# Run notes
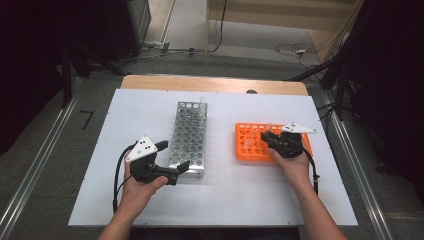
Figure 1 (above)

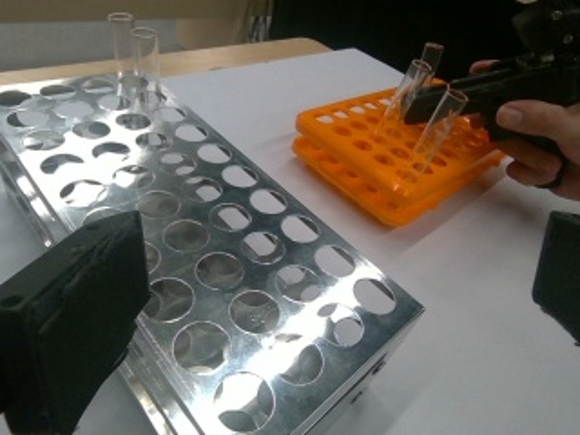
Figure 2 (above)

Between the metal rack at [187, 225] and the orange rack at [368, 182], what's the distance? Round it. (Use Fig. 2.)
The actual distance between the metal rack at [187, 225] and the orange rack at [368, 182] is close to 0.16 metres.
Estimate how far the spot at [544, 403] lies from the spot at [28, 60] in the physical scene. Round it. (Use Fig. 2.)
From the spot at [28, 60] to the spot at [544, 403] it is 2.19 metres.
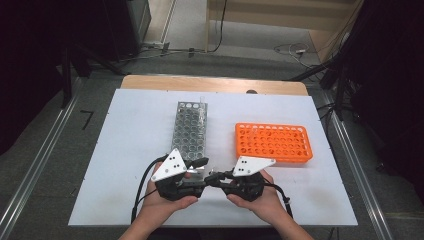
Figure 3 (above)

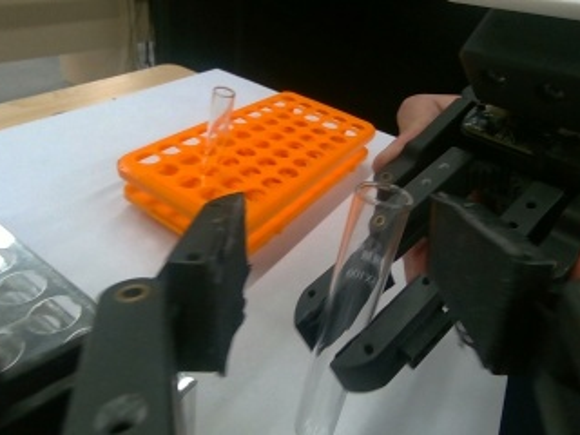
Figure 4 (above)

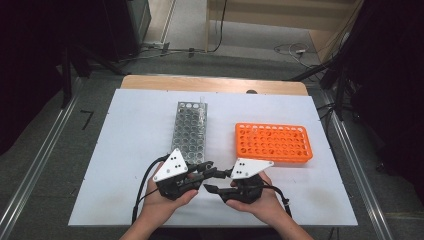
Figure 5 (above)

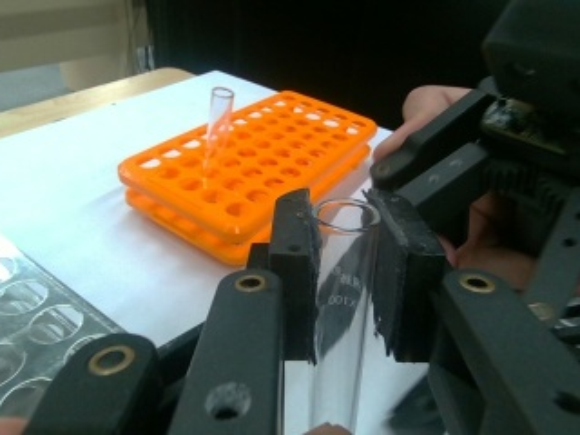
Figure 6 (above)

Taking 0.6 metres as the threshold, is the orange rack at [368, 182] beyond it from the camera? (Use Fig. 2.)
Nope.
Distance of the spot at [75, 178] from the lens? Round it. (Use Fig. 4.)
Measured from the camera, the spot at [75, 178] is 0.36 metres away.
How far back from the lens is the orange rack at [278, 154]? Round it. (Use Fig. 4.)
The orange rack at [278, 154] appears at a camera distance of 0.36 metres.
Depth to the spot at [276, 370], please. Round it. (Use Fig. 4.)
The spot at [276, 370] is at a depth of 0.24 metres.
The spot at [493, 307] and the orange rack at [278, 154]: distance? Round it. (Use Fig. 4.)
distance from the spot at [493, 307] to the orange rack at [278, 154] is roughly 0.30 metres
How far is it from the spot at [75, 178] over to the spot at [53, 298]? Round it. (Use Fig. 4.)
The vector from the spot at [75, 178] to the spot at [53, 298] has a length of 0.22 metres.
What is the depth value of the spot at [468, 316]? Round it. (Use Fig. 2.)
The spot at [468, 316] appears at a camera distance of 0.27 metres.
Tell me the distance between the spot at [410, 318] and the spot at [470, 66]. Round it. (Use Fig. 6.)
The distance separating the spot at [410, 318] and the spot at [470, 66] is roughly 1.05 metres.
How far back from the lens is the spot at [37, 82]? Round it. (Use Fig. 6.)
The spot at [37, 82] sits 2.09 metres from the camera.
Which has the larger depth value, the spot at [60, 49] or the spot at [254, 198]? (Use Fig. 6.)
Between the spot at [60, 49] and the spot at [254, 198], the object deeper in the scene is the spot at [60, 49].
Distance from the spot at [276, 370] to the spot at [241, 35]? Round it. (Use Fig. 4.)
The spot at [241, 35] and the spot at [276, 370] sit about 1.33 metres from each other.
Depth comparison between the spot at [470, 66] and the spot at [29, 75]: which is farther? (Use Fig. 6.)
Ranking the spot at [470, 66] and the spot at [29, 75] by depth, the farther comes out as the spot at [29, 75].
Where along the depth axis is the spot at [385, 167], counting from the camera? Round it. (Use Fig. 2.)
The camera's distance to the spot at [385, 167] comes out to 0.29 metres.
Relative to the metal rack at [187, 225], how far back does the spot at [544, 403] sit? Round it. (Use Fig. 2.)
The extra depth of the spot at [544, 403] over the metal rack at [187, 225] is 0.05 metres.
